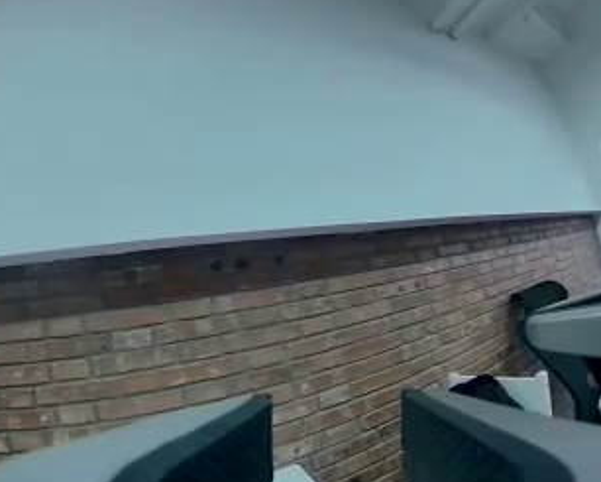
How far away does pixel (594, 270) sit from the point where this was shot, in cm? approx. 178.8 cm
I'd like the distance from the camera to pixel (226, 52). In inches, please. approx. 38.8 in
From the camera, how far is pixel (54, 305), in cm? approx. 69.9 cm
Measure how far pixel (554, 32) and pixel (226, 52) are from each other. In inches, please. approx. 121.1 in
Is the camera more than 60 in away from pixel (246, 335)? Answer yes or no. no
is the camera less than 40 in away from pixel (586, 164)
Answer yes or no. no
